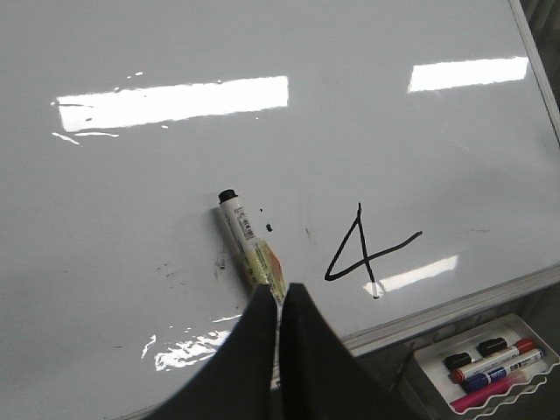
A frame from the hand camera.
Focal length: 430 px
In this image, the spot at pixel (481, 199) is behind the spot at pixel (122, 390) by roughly 17.5 centimetres.
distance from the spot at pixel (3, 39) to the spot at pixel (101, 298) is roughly 20.1 centimetres
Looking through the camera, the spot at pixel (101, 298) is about 30.4 centimetres away.
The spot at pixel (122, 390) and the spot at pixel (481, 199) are 39.1 centimetres apart.
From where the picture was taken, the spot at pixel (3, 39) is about 31.6 centimetres away.
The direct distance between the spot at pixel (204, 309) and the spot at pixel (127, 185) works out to 11.1 centimetres.
